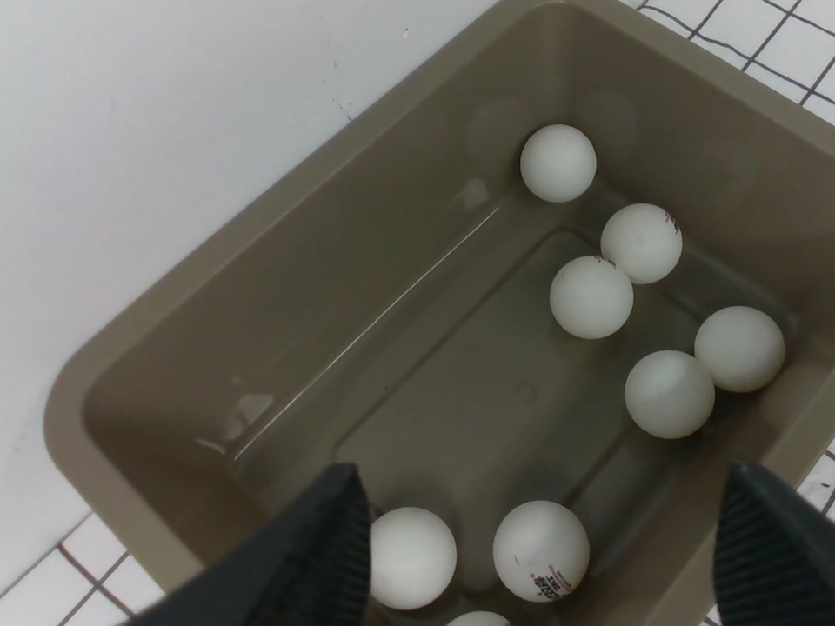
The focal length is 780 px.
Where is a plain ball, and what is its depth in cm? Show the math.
Pixel: (741, 342)
Edge pixels: (716, 312), (767, 382)
Apparent size = √((767 − 716)² + (382 − 312)²) = 87 px
Actual size ≈ 4.1 cm
Depth = focal length × actual size / apparent size = 780 × 4.1 / 87 = 36.8 cm
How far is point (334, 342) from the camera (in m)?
0.389
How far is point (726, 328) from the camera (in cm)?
37.3
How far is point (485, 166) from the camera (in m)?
0.407
